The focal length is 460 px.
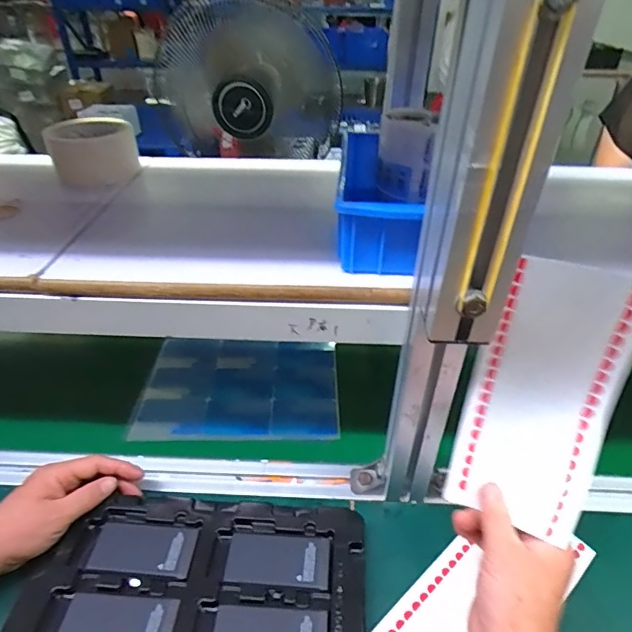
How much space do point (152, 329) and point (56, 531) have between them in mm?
192

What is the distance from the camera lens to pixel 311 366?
62.3cm

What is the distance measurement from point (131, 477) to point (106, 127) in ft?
1.35

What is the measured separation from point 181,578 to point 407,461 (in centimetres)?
21.8

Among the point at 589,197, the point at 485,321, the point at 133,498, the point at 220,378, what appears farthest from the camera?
the point at 220,378

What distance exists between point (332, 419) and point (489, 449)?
0.22 metres

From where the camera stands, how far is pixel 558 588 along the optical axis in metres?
0.31

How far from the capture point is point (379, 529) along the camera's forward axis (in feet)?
1.49

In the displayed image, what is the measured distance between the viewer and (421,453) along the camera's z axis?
1.389 ft

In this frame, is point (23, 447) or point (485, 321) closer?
point (485, 321)

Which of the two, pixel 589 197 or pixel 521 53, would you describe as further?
pixel 589 197

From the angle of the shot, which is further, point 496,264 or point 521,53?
point 496,264

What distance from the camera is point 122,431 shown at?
537 millimetres

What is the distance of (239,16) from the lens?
101.1 cm

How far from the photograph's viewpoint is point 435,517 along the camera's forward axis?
45.8 centimetres

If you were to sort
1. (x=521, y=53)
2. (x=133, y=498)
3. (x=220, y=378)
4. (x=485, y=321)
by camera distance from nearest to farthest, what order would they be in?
(x=521, y=53)
(x=485, y=321)
(x=133, y=498)
(x=220, y=378)

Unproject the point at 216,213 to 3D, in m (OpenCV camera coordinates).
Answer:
(-0.104, -0.107, 0.485)

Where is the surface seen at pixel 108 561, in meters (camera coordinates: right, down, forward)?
(-0.179, 0.211, 0.399)

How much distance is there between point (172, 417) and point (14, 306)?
23.0 cm

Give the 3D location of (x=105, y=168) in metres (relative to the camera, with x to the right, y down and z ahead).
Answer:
(-0.253, -0.177, 0.557)

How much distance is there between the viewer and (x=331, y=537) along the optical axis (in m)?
0.41

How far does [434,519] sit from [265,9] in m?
1.07

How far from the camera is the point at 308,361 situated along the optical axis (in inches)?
24.83
